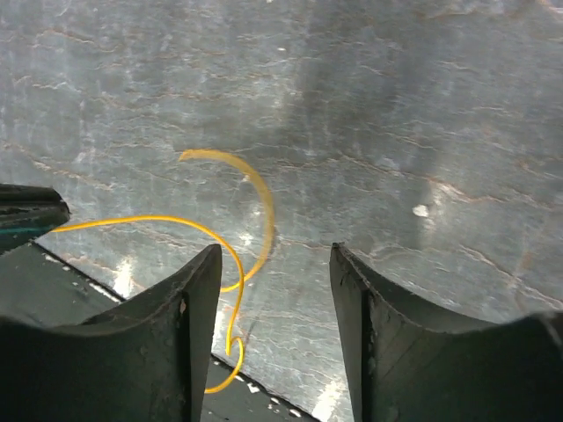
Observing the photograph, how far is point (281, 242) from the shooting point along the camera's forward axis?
20.4cm

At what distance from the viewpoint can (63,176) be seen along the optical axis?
0.813ft

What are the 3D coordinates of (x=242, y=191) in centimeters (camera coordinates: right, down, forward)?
(-2.2, -1.2, 20.5)

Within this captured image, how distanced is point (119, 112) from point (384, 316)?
213 millimetres

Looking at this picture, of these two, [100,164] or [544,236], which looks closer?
[544,236]

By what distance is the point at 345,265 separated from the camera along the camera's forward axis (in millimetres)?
120

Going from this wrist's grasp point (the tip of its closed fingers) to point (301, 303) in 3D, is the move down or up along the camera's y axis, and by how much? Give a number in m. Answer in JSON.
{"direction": "down", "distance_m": 0.037}

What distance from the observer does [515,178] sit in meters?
0.160

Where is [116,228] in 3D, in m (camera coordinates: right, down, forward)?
(-0.115, 0.012, 0.241)

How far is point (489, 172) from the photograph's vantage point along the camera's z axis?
0.533 ft

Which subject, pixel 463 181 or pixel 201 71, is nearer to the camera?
pixel 463 181

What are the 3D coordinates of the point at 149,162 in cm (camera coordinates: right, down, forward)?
(-8.5, -3.2, 22.2)

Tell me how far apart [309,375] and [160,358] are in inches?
6.49

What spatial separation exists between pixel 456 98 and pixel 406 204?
0.182 feet

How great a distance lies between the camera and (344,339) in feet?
0.403

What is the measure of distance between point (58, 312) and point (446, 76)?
31.8 cm

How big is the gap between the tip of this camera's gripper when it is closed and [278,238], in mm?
55

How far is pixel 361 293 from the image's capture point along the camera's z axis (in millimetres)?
96

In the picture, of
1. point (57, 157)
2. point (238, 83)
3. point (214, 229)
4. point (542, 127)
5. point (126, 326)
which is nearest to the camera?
point (126, 326)

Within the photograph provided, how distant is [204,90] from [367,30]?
3.73 inches

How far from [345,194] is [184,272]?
104 millimetres

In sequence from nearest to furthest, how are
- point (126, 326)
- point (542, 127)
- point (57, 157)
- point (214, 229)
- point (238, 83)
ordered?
point (126, 326)
point (542, 127)
point (238, 83)
point (214, 229)
point (57, 157)

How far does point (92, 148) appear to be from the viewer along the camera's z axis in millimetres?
235

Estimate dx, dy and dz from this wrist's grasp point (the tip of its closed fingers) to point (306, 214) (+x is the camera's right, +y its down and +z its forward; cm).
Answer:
(1.7, -1.6, 4.6)

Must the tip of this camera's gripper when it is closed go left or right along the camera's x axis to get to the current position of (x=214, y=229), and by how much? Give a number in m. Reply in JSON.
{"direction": "left", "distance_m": 0.039}

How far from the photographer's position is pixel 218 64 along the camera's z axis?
0.195 metres

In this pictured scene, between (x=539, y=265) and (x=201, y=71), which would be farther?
(x=201, y=71)
